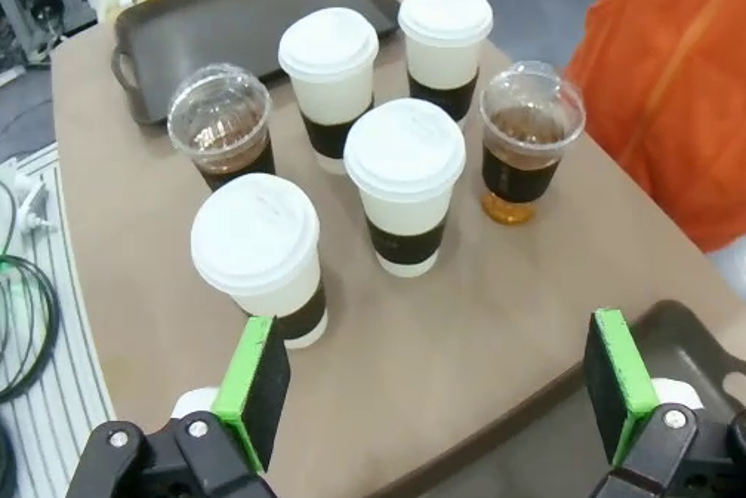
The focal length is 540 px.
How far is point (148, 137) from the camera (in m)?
0.60
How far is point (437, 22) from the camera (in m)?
0.48
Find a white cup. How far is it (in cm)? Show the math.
Location: (404, 153)
Endpoints: (349, 170), (448, 199)
Apparent size = √((448 − 349)² + (199 − 170)²) = 103 px
Actual size ≈ 7.8 cm
Depth = focal length × actual size ÷ apparent size = 540 × 7.8 ÷ 103 = 40.9 cm
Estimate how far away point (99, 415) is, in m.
0.51
